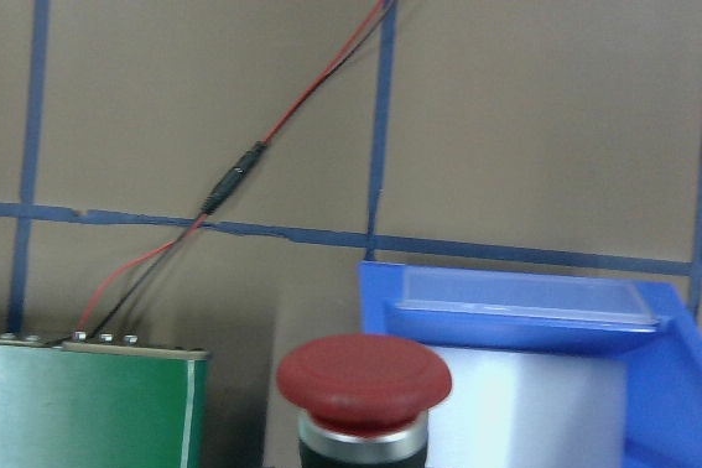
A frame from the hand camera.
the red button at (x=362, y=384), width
1.6 inches
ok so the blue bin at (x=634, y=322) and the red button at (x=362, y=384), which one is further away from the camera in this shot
The blue bin
